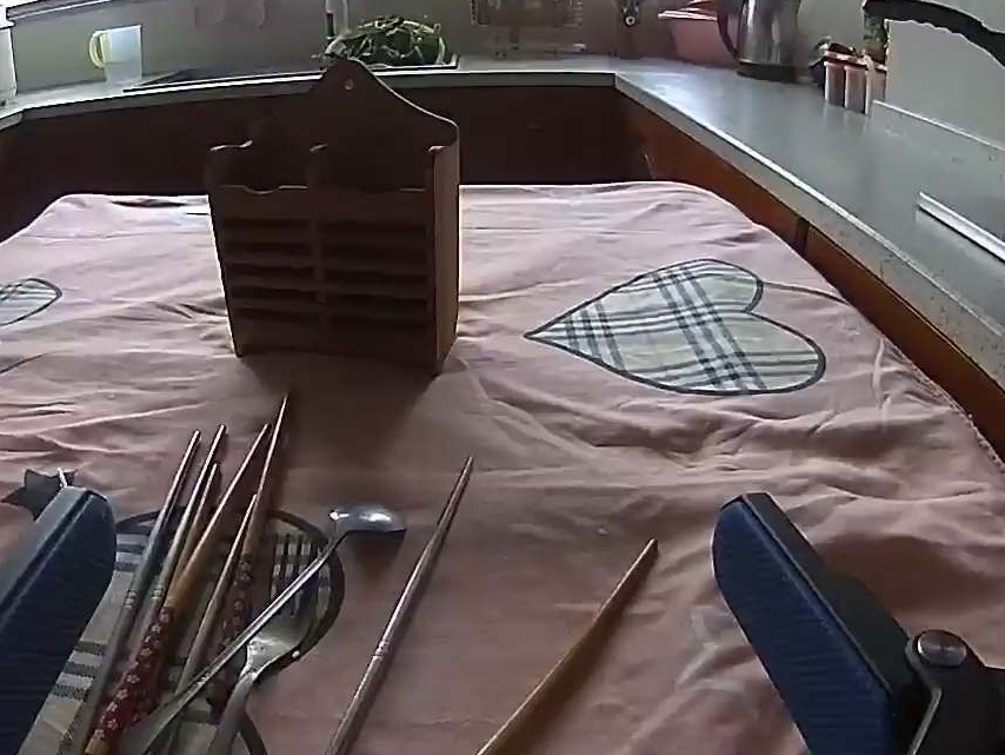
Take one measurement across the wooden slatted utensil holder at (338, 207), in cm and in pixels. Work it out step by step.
True span ≈ 19.0 cm
Edge pixels: (331, 353), (334, 63)
Apparent span = √((334 − 331)² + (353 − 63)²) = 290 px
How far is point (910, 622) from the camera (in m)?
0.222
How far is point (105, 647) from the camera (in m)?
0.246
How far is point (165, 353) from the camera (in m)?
0.476
